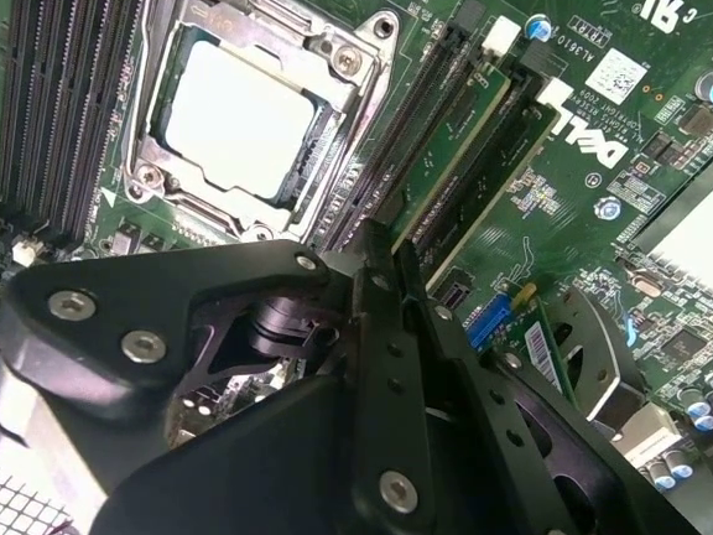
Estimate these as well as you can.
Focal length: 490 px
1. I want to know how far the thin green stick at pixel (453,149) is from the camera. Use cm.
14.8 centimetres
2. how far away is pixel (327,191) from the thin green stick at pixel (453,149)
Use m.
0.048 metres
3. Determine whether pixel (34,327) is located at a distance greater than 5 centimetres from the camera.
Yes
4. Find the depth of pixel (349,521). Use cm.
6.1 centimetres
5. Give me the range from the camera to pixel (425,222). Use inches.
6.9 inches
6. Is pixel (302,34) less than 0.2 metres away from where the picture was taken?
Yes
